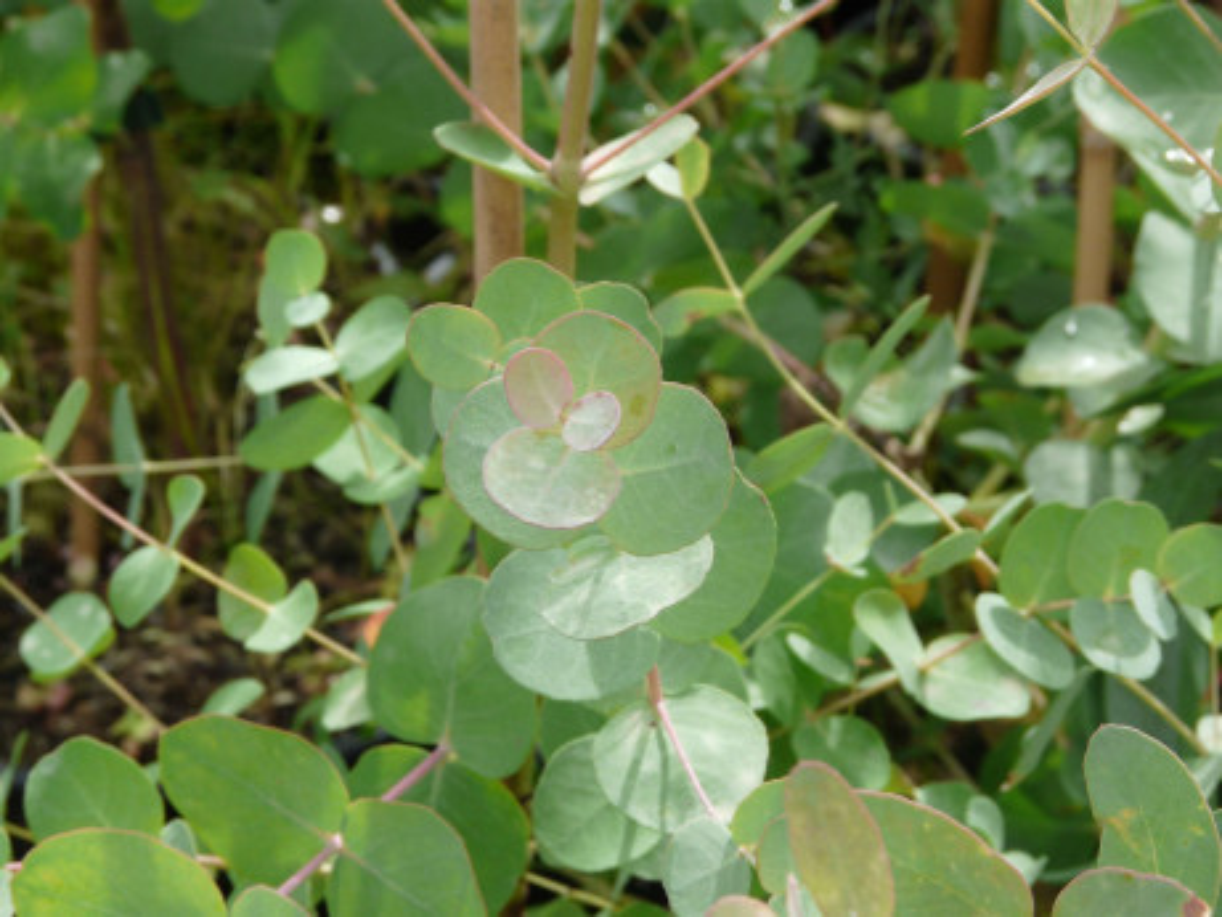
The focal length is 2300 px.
[INFO] true distance the wooden stake seen at (1096, 215) to the reddish stem seen at (677, 743): 0.30m.
[INFO] the surface at (457, 650) / the pink-tinged leaf seen at (550, 481) distance: 0.11m.
[INFO] nearer item, the surface at (857, 189) vs the wooden stake seen at (1096, 215): The wooden stake seen at (1096, 215).
[INFO] Euclidean distance the brown stake seen at (91, 375) to the surface at (300, 520): 0.11m.
[INFO] the reddish stem seen at (677, 743) range from camera: 0.52m.
[INFO] camera-nearest of the brown stake seen at (91, 375) and the pink-tinged leaf seen at (550, 481): The pink-tinged leaf.
